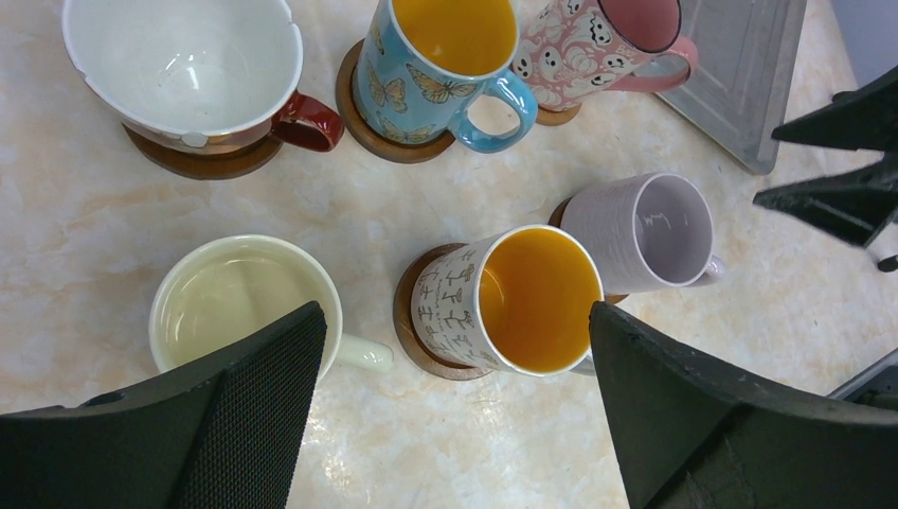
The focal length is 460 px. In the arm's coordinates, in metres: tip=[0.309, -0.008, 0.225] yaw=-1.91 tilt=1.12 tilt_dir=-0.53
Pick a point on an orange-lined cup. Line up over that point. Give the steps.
Orange-lined cup: pixel (506, 294)
Spot straight below the gripper: (352, 336)
Error right in the picture ≈ 0.115 m
Error up in the picture ≈ 0.033 m
Picture right, in the arm's axes = (cos(yaw), sin(yaw)) = (cos(-1.91), sin(-1.91)) = (-0.333, -0.943)
Picture up, in the arm's axes = (-sin(yaw), cos(yaw)) = (0.943, -0.333)
Move = error right × picture right + error up × picture up = 0.115 × (-0.333, -0.943) + 0.033 × (0.943, -0.333) = (-0.007, -0.119) m
Goal = tip + move = (0.309, -0.008) + (-0.007, -0.119) = (0.302, -0.127) m
Distance to move = √((-0.007)² + (-0.119)²) = 0.119 m
Already lined up (within 0.02 m)? 0.119 ≥ 0.02, so no
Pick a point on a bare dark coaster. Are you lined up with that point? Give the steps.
Bare dark coaster: pixel (219, 167)
Spot straight below the gripper: (352, 336)
Error right in the picture ≈ -0.099 m
Error up in the picture ≈ 0.112 m
Picture right, in the arm's axes = (cos(yaw), sin(yaw)) = (cos(-1.91), sin(-1.91)) = (-0.333, -0.943)
Picture up, in the arm's axes = (-sin(yaw), cos(yaw)) = (0.943, -0.333)
Move = error right × picture right + error up × picture up = -0.099 × (-0.333, -0.943) + 0.112 × (0.943, -0.333) = (0.139, 0.056) m
Goal = tip + move = (0.309, -0.008) + (0.139, 0.056) = (0.448, 0.048) m
Distance to move = √(0.139² + 0.056²) = 0.150 m
Lined up (within 0.02 m)? 0.150 ≥ 0.02, so no
